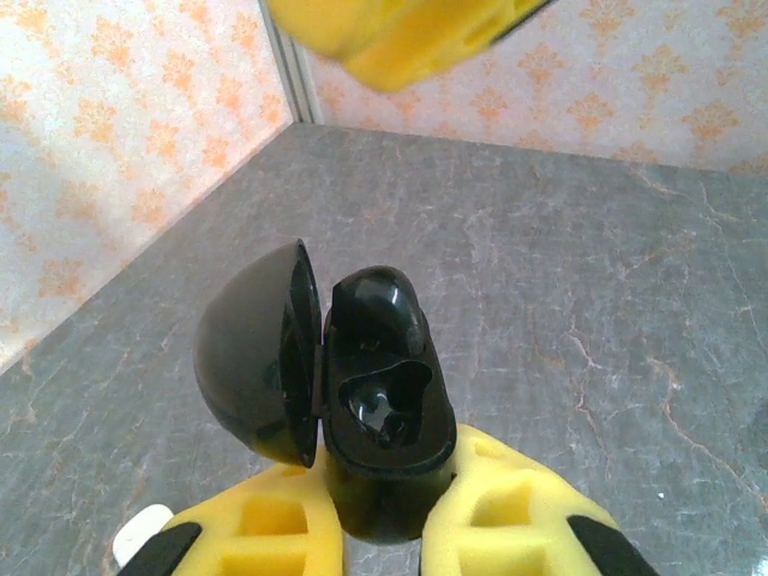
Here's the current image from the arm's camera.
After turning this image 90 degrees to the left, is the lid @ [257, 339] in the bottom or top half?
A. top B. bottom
B. bottom
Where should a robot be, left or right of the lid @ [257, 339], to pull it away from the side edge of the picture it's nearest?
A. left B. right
B. right
